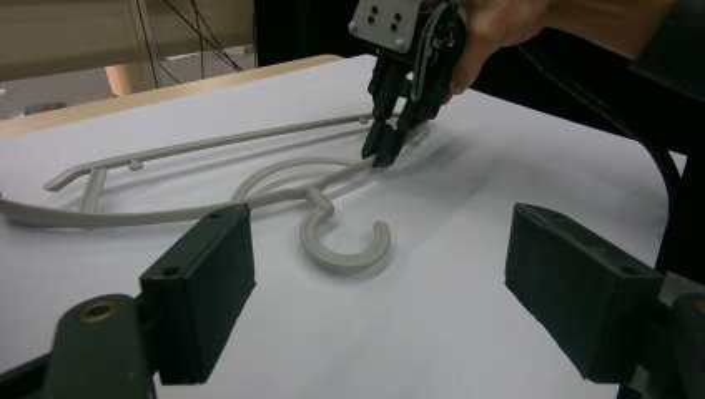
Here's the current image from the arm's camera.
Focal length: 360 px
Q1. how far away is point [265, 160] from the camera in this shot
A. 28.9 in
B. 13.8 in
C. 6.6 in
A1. B

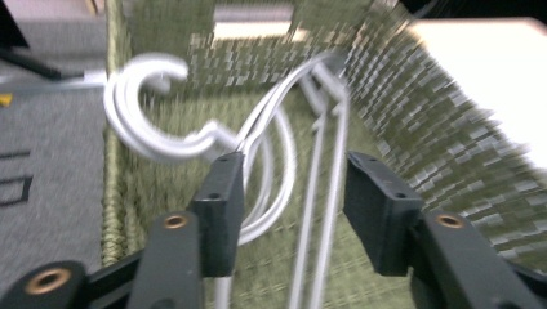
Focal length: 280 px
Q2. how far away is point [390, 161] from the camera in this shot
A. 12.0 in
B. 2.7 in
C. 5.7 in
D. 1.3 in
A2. A

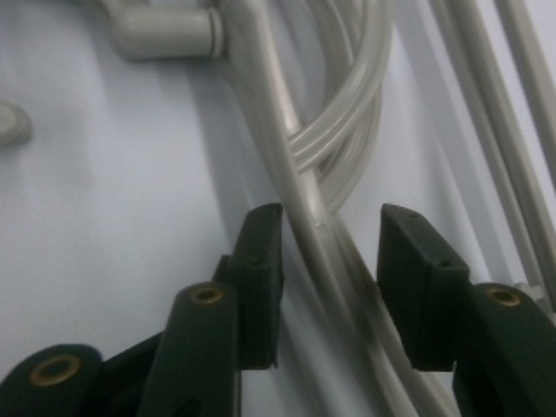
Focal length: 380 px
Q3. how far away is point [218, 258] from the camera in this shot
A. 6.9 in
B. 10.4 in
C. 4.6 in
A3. C

